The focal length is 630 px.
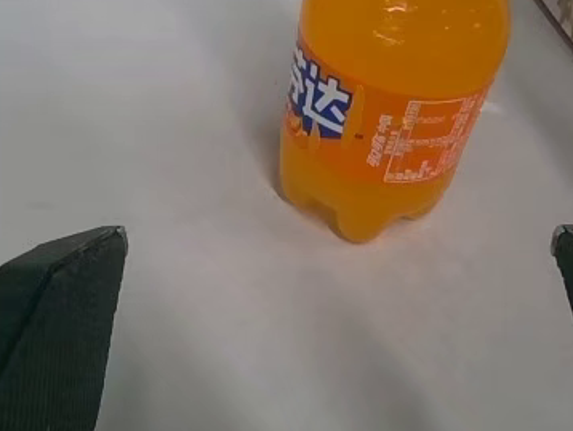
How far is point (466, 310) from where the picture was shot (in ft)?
0.633

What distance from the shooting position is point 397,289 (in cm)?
19.6

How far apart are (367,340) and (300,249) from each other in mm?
38

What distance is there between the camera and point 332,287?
19.3 centimetres

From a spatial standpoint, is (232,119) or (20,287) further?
(232,119)

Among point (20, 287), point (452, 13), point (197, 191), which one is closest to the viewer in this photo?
point (20, 287)

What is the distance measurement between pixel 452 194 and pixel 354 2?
95 millimetres

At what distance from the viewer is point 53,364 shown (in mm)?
72

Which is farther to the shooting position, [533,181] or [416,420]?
[533,181]

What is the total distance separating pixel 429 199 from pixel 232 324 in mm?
75

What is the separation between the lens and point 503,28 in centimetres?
16.5

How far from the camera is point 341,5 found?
16.1 centimetres

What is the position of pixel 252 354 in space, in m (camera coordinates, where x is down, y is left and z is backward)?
(0.038, 0.009, -0.173)

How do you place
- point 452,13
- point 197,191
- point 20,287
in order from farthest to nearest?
point 197,191 > point 452,13 > point 20,287

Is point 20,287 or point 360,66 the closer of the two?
point 20,287

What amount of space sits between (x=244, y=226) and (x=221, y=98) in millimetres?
67

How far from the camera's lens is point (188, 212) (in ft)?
0.679

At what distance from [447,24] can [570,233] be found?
3.00 inches

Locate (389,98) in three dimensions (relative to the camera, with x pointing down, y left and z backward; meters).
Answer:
(-0.031, -0.027, -0.166)

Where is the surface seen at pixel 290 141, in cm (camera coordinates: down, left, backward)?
(-2.3, -0.1, -19.8)

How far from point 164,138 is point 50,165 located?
41 mm

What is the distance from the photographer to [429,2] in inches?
6.03

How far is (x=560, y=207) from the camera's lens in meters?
0.233
